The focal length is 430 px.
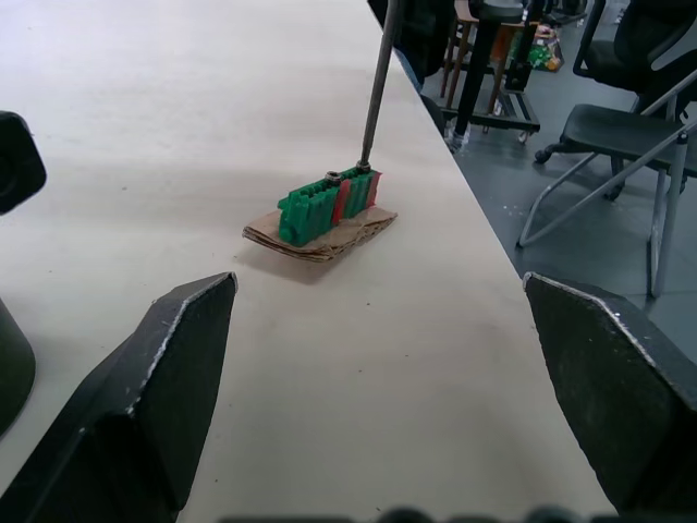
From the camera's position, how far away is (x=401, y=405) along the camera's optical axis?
0.324ft

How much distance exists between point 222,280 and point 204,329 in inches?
0.56

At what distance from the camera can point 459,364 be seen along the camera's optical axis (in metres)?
0.109

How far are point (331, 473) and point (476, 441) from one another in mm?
32

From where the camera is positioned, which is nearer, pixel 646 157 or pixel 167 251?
pixel 167 251

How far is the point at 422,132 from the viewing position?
0.226 meters

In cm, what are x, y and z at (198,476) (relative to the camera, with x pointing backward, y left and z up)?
(-8.3, 2.8, -4.2)

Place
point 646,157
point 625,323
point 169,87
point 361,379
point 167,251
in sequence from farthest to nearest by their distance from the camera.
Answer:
point 646,157 > point 169,87 > point 167,251 > point 361,379 > point 625,323

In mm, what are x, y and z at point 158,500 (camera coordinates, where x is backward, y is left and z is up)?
(-65, 29, -37)

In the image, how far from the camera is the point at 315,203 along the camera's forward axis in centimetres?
12.8

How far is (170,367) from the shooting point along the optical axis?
0.065 m

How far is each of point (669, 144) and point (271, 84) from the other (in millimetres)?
1164

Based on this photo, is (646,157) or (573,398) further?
(646,157)

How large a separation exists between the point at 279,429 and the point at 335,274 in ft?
0.171

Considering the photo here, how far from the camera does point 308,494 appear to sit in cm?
8.2

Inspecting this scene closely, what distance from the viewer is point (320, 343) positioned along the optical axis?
11.1 cm

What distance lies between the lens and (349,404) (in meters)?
0.098

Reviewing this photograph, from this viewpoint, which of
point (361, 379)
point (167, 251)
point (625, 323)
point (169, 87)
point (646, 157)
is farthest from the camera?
point (646, 157)

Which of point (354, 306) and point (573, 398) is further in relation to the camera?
point (354, 306)

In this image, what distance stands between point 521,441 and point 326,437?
1.65 inches

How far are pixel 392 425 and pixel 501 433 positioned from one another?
0.078 feet

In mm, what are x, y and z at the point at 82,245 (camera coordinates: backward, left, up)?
(-135, 83, 4)

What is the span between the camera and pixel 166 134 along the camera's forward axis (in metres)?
0.202
